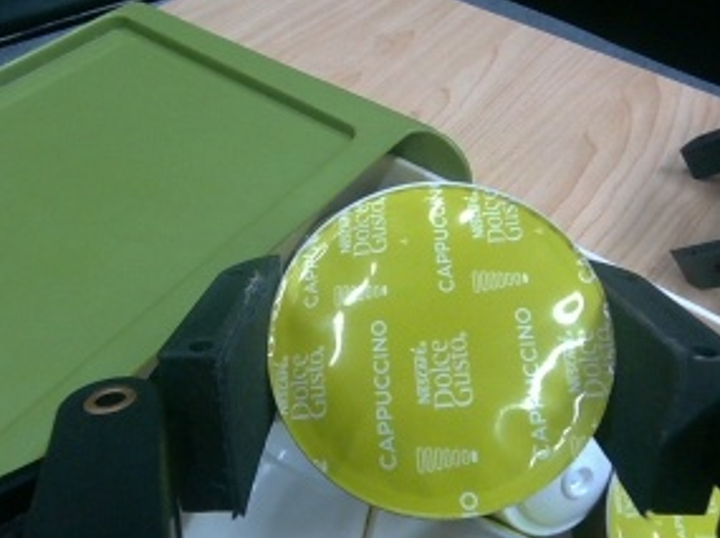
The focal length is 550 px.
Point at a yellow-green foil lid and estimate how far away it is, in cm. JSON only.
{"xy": [443, 359], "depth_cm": 7.3}
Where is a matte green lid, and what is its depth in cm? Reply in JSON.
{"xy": [56, 200], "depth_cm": 14.1}
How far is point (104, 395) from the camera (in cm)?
6.9
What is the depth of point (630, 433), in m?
0.080
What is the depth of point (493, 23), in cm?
41.8
